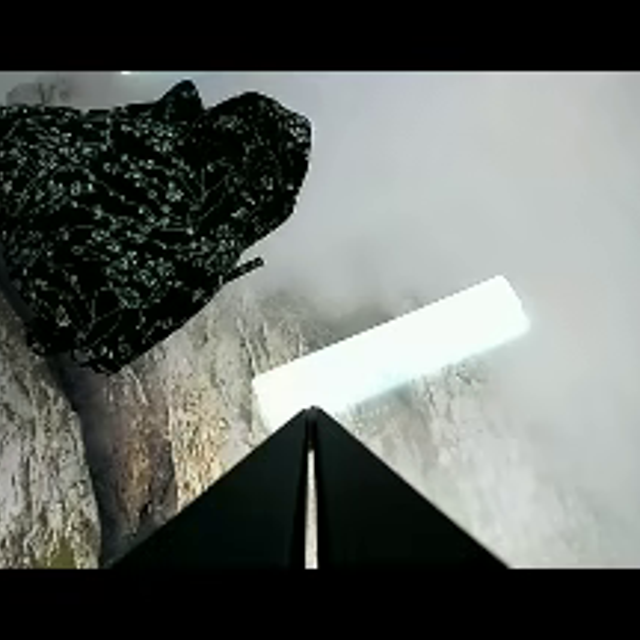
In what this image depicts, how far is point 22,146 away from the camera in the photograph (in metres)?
0.58

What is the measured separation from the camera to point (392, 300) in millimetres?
617

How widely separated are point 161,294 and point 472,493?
0.29 meters

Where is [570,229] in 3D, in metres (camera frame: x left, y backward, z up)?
(-0.223, -0.644, 0.081)

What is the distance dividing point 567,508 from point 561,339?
0.459 ft

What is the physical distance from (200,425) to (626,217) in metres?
0.42

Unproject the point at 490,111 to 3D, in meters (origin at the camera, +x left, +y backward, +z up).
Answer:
(-0.167, -0.709, 0.206)

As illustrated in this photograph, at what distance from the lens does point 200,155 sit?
0.62 metres

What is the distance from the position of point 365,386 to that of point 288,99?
321 mm

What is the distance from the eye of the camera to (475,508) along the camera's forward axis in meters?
0.54

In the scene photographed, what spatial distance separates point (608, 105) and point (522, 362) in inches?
11.66

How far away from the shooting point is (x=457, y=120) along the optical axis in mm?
705

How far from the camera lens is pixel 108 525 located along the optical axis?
0.54m

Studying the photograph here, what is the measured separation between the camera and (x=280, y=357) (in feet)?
1.95

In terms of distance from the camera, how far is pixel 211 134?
0.65 metres

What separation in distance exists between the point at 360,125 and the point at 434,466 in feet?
1.13

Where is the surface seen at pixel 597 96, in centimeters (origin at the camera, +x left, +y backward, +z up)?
(-27.2, -71.3, 22.0)

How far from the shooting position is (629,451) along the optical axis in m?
0.55
